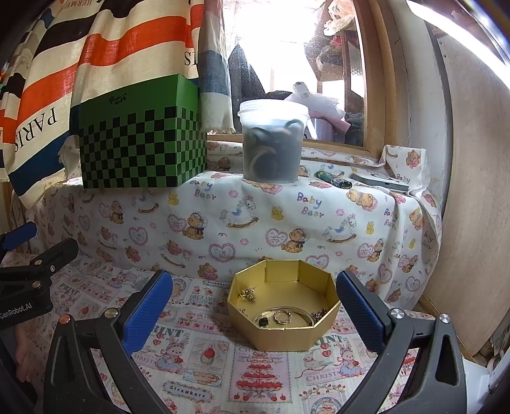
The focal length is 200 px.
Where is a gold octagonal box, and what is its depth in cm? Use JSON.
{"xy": [288, 331], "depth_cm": 15.1}
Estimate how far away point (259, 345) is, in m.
0.161
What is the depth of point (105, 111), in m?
0.172
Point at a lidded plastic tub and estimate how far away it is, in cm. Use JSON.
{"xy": [273, 140], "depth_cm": 22.7}
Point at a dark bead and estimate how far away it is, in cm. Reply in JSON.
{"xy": [263, 322], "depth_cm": 20.0}
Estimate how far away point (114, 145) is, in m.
0.190
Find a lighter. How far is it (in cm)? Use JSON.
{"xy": [333, 180], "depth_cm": 25.9}
